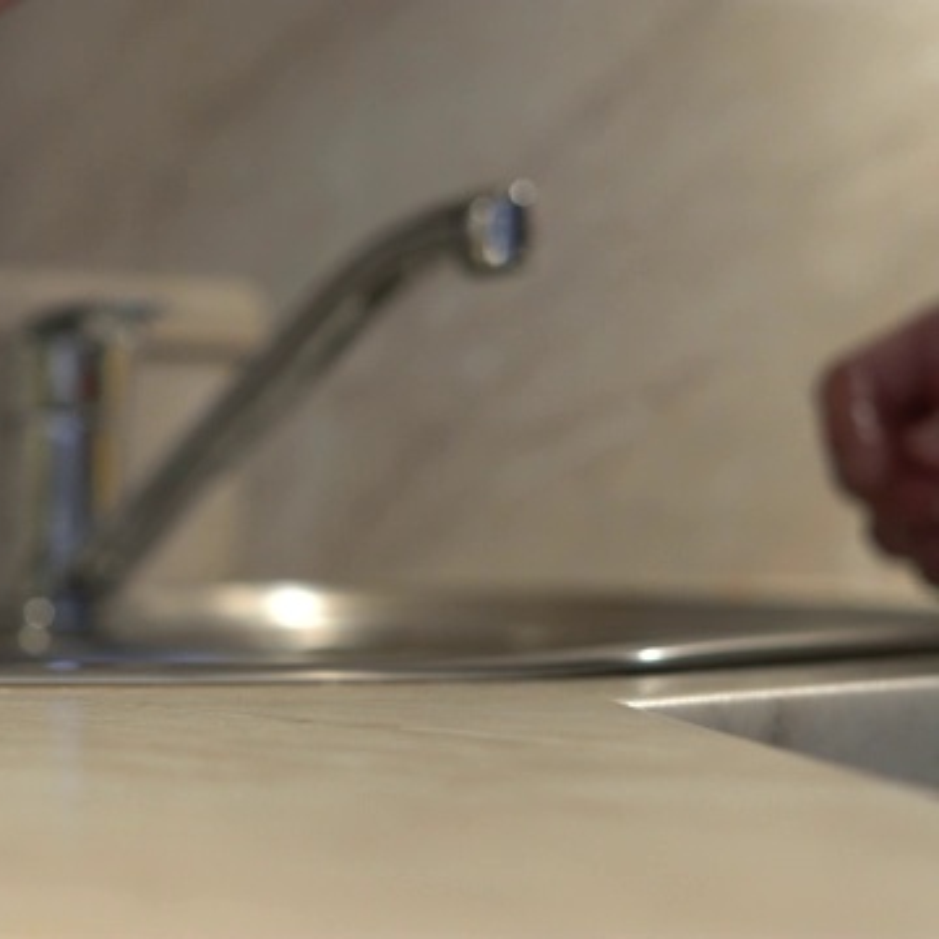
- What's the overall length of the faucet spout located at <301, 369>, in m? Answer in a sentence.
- A ruler laid along the faucet spout located at <301, 369> would read about 0.212 m.
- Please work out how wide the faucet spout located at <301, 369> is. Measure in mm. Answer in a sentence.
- Measured across, the faucet spout located at <301, 369> comes to 20 mm.
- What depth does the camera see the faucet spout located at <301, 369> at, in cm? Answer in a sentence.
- Looking through the camera, the faucet spout located at <301, 369> is about 129.3 cm away.
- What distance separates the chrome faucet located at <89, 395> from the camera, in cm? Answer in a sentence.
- The chrome faucet located at <89, 395> has a depth from the camera of 147.8 cm.
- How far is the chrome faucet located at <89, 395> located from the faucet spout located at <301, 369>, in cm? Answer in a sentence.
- In the real scene, the chrome faucet located at <89, 395> and the faucet spout located at <301, 369> are separated by 19.9 cm, point to point.
